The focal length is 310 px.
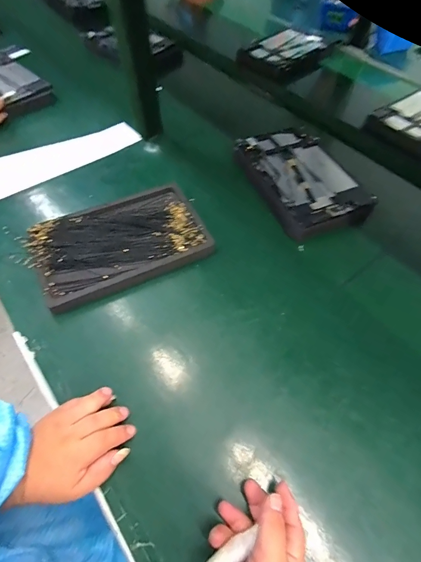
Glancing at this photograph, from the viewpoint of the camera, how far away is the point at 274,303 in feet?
1.408

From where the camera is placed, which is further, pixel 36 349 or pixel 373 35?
pixel 373 35

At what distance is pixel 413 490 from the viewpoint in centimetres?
31.5

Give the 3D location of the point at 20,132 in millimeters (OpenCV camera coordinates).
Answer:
(-420, -329, 679)

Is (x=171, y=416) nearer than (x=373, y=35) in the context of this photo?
Yes

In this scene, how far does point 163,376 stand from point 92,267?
193mm

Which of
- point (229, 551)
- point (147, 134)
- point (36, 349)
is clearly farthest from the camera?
point (147, 134)

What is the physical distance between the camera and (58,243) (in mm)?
461

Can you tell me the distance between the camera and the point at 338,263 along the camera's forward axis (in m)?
0.481

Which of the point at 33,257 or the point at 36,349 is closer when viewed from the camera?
the point at 36,349

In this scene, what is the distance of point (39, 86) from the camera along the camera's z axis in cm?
67.8

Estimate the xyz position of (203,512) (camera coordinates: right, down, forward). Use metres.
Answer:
(-0.007, 0.230, 0.306)

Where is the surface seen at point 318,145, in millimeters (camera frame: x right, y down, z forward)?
(210, -263, 597)

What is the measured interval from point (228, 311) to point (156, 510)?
0.234 m

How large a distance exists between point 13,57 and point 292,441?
3.489 ft

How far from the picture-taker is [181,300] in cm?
43.1

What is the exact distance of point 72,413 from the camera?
0.324m

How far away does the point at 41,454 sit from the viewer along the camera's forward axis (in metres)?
0.299

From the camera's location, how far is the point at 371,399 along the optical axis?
36.0cm

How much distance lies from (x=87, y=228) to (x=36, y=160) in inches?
10.13

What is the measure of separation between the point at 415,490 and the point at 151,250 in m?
0.424

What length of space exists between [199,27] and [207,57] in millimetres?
1424

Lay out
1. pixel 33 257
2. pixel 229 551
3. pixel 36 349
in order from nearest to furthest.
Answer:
pixel 229 551 < pixel 36 349 < pixel 33 257
